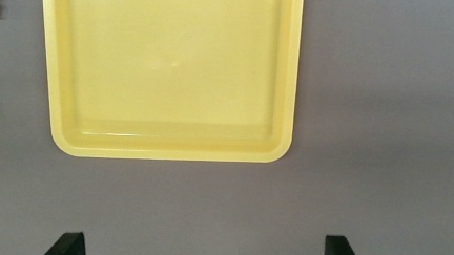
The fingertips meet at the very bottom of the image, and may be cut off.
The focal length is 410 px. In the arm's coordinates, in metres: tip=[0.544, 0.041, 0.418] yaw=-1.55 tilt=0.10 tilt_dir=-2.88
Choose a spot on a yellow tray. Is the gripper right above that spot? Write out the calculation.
Yellow tray: at (172, 58)
Spot straight below the gripper: (219, 76)
Offset right in the picture ≈ -0.064 m
Offset up in the picture ≈ 0.027 m
Picture right, in the arm's axes = (cos(yaw), sin(yaw)) = (cos(-1.55), sin(-1.55)) = (0.021, -1.000)
Picture up, in the arm's axes = (-sin(yaw), cos(yaw)) = (1.000, 0.021)
Move = offset right × picture right + offset up × picture up = -0.064 × (0.021, -1.000) + 0.027 × (1.000, 0.021) = (0.026, 0.065) m
New position = tip + move = (0.544, 0.041) + (0.026, 0.065) = (0.570, 0.106) m
Length of the move = √(0.026² + 0.065²) = 0.070 m
Lined up (within 0.02 m)? 0.070 ≥ 0.02, so no
